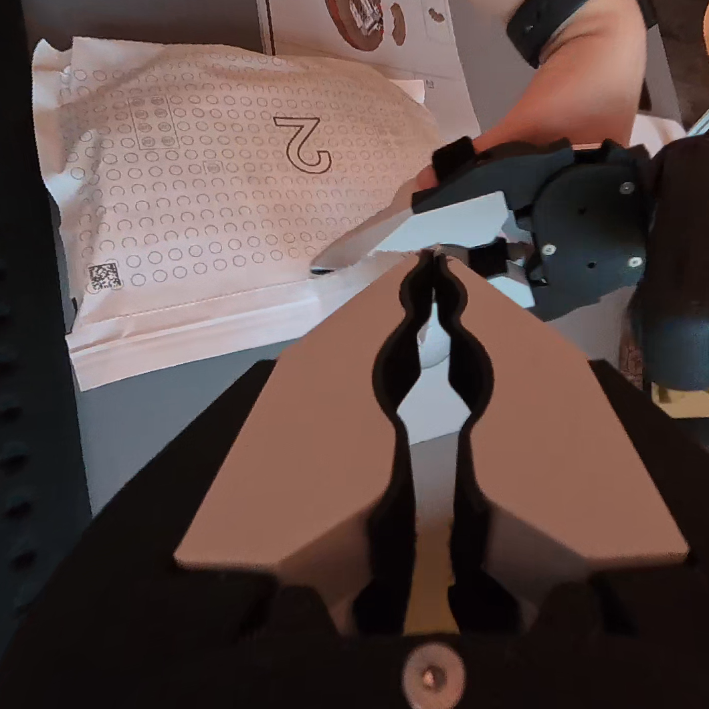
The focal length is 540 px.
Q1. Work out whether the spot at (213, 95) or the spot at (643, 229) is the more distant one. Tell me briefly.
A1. Looks like the spot at (213, 95).

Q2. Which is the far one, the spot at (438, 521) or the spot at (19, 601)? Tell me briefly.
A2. The spot at (438, 521), it's more distant.

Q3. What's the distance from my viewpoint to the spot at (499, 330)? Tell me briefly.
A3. 10 centimeters or so.

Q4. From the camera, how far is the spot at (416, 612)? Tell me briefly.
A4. I'd estimate 38 centimeters.

